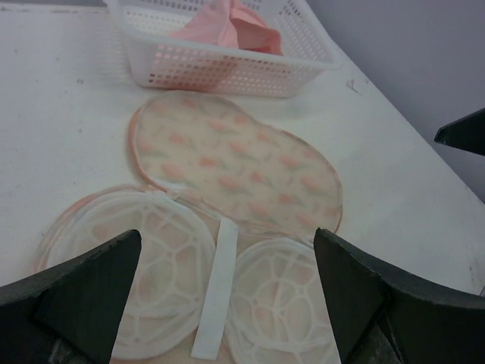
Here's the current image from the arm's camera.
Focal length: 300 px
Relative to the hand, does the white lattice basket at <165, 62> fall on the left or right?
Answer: The answer is left.
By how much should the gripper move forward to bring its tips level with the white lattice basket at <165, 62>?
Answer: Something like 0.277 metres.
